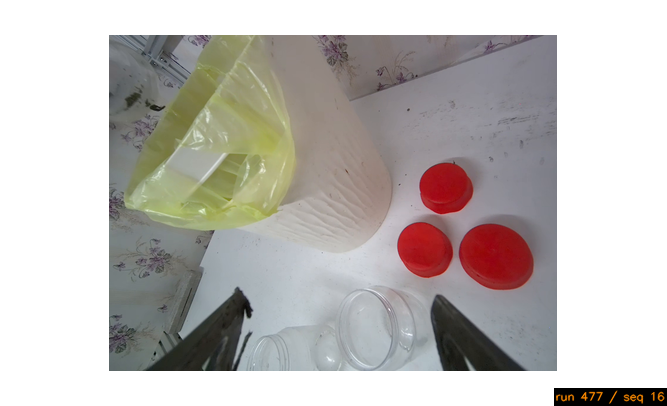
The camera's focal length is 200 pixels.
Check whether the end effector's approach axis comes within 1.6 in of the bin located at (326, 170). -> yes
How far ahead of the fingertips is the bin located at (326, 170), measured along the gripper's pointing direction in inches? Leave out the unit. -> 5.6
